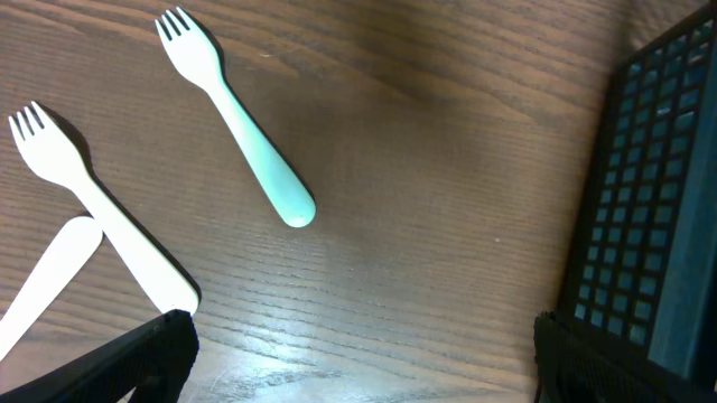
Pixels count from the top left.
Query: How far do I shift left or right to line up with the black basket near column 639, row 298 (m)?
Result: right by 0.139m
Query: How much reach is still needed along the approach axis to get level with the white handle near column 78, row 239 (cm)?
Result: 11.3cm
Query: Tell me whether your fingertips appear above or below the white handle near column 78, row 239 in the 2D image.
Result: below
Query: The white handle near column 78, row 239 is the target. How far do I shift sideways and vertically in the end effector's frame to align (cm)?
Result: left by 16.9cm, then down by 4.3cm
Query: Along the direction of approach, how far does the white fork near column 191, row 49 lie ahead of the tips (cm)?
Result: 16.6cm
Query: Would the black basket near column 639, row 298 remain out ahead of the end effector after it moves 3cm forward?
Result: yes
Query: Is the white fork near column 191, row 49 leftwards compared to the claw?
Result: yes
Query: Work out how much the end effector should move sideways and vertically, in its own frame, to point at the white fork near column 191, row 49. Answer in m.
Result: left by 0.103m, then up by 0.059m
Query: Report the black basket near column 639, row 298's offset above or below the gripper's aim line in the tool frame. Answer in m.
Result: down by 0.050m
